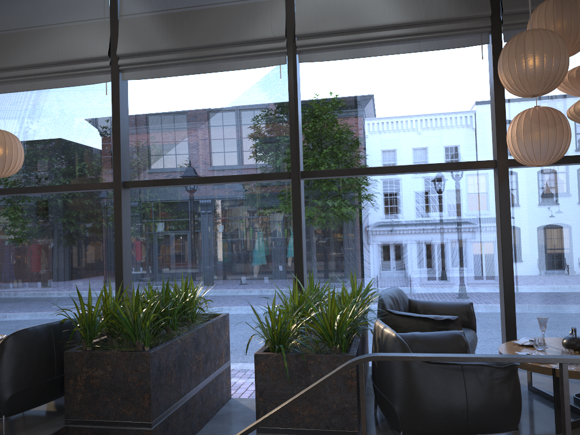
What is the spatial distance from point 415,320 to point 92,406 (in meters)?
2.61

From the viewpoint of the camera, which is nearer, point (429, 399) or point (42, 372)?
point (429, 399)

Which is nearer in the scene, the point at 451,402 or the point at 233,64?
the point at 451,402

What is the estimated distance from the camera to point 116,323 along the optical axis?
370 centimetres

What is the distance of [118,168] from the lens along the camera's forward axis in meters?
5.72

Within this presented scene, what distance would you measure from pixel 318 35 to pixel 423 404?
12.8ft

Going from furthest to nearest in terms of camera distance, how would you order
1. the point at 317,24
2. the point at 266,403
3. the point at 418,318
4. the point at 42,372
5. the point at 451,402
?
the point at 317,24 → the point at 418,318 → the point at 42,372 → the point at 266,403 → the point at 451,402

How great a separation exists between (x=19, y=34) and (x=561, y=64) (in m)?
5.84

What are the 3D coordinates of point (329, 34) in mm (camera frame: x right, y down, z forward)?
(415, -1928, 5301)

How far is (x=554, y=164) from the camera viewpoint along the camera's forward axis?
4884mm

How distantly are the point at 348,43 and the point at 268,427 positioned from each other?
380cm

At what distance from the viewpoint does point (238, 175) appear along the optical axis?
5.49m

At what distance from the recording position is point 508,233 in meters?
4.89

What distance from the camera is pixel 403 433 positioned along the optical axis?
9.69 ft

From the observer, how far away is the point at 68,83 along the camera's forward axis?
5.91m

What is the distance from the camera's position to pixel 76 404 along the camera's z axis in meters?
3.73

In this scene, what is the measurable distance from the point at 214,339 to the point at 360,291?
1515 mm

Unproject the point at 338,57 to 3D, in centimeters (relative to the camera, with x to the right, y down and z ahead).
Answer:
(51, -169, 530)

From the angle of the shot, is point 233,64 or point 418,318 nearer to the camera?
point 418,318

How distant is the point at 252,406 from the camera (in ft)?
16.7

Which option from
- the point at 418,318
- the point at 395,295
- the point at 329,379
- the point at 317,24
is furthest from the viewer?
the point at 317,24

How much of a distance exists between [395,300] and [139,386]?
2.36 metres

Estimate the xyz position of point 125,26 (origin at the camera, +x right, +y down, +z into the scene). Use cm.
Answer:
(-189, -219, 576)
